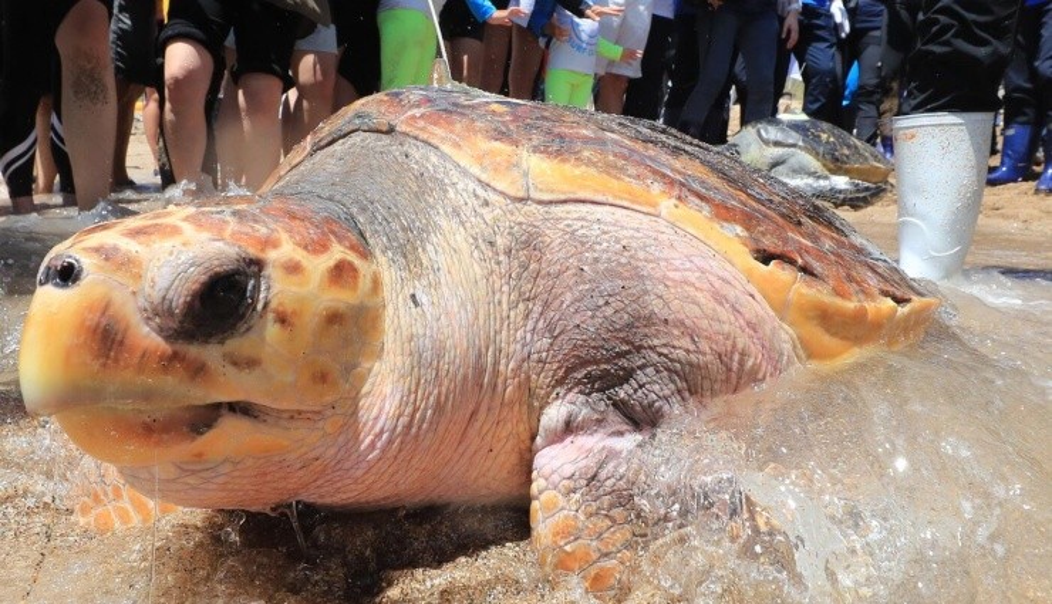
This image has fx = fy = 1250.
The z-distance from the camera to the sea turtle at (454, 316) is forty-three inches.
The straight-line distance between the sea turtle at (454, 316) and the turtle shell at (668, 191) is ten inches.
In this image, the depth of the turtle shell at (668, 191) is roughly forty-seven inches.
